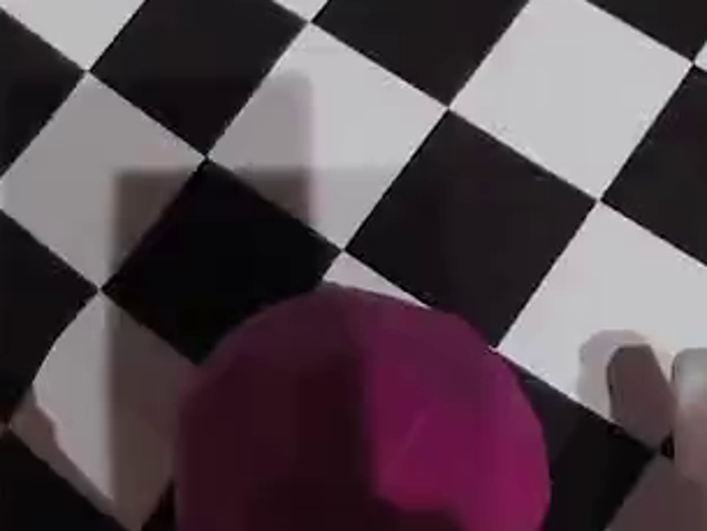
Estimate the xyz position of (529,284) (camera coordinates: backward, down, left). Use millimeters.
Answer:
(-136, 2, -19)

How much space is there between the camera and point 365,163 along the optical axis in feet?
0.468

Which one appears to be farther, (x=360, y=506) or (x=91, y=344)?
(x=91, y=344)

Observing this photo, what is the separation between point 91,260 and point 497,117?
0.163ft

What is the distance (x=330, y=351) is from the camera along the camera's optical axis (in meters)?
0.104

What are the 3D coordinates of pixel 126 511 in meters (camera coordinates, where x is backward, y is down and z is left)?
(-0.134, 0.027, 0.026)

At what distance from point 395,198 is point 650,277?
2.9cm

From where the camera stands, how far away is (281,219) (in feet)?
0.466

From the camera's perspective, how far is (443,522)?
0.100 metres

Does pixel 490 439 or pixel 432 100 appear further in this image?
pixel 432 100

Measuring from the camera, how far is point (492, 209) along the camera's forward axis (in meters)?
0.139

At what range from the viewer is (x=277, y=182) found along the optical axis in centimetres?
14.3

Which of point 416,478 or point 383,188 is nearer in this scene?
point 416,478

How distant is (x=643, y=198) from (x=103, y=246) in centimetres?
6.2

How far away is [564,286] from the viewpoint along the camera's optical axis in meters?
0.135

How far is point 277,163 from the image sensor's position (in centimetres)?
14.4

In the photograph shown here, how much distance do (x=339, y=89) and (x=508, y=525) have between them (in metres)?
0.061

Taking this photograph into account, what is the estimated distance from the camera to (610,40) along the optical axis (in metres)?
0.143

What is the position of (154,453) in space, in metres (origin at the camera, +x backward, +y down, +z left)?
(-0.136, 0.021, 0.022)

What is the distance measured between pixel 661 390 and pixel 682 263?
0.014 meters

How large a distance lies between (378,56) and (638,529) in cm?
6.1
